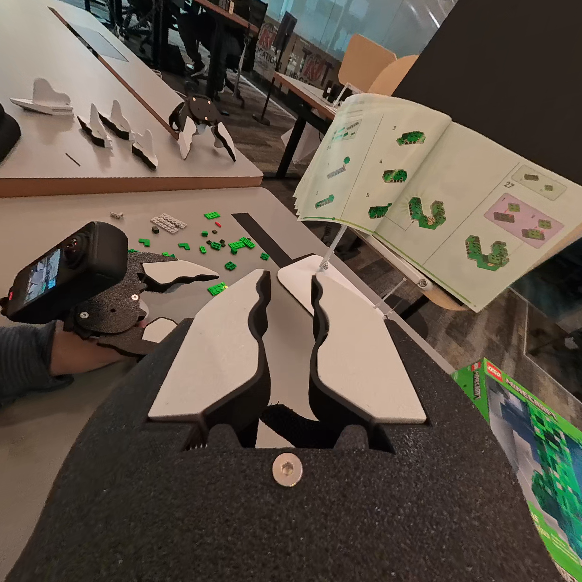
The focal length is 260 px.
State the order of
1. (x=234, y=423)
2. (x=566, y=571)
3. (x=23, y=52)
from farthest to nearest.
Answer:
(x=23, y=52) → (x=566, y=571) → (x=234, y=423)

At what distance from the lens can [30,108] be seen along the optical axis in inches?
18.88

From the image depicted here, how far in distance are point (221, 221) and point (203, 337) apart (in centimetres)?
51.5

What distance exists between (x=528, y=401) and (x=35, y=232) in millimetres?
830

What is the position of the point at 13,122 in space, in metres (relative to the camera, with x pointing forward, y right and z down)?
(0.422, -0.459, -0.277)

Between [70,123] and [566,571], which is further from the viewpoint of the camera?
[70,123]

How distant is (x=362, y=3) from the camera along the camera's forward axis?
326.6 centimetres

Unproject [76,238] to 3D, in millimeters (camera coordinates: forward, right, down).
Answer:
(172, -146, -35)

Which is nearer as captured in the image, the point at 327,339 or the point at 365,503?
the point at 365,503

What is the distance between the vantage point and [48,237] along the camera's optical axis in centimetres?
36.7

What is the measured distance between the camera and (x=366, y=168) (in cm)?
36.5

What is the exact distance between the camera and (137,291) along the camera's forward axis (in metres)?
0.251

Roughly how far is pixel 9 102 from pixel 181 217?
376 millimetres

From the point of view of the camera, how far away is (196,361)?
0.076 meters

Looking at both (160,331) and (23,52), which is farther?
(23,52)

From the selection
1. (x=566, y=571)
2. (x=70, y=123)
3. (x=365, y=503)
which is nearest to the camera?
(x=365, y=503)

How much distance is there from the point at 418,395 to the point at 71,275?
20.9 cm

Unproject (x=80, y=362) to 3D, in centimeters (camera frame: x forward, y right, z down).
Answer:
(24.4, -20.3, 6.9)

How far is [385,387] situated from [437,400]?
13mm

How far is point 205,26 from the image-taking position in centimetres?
270.9

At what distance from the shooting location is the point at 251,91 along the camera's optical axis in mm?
4300

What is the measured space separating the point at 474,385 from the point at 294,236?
0.473 meters

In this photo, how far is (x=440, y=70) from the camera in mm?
349
